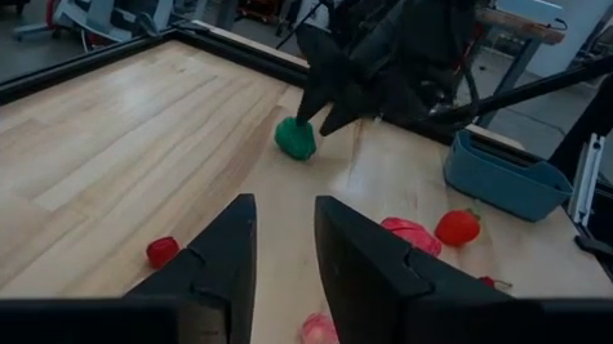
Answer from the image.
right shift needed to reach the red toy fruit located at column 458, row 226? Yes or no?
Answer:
Yes.
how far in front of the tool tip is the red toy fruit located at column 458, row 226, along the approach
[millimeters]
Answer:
311 mm.
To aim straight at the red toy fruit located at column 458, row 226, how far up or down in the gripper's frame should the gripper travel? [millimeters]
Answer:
Down by 188 mm.
